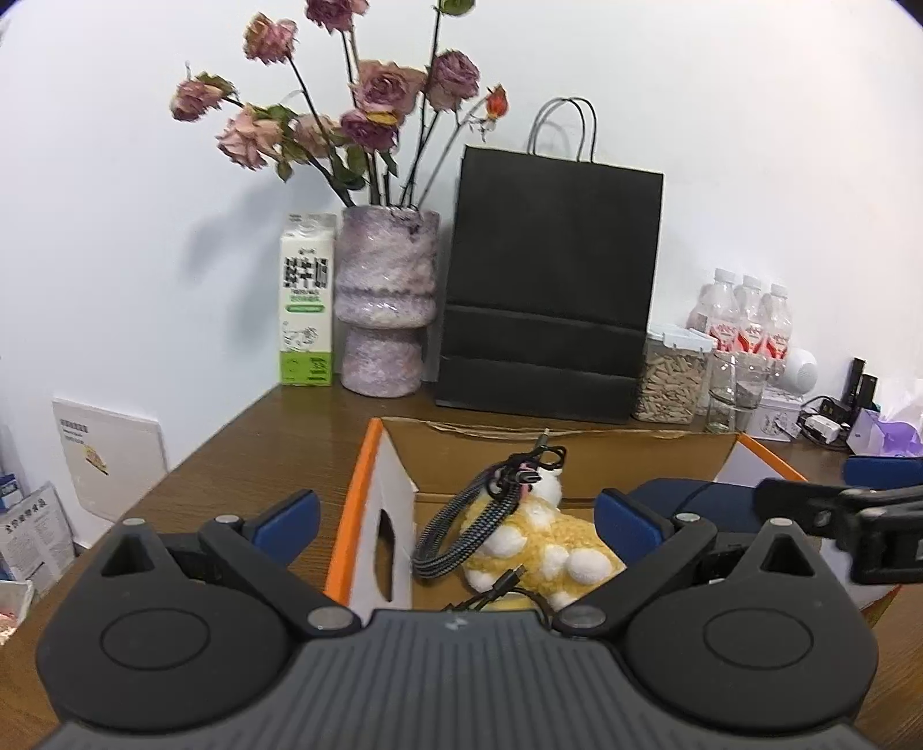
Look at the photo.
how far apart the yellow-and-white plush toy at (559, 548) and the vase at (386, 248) 15.2 inches
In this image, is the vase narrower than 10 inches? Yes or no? Yes
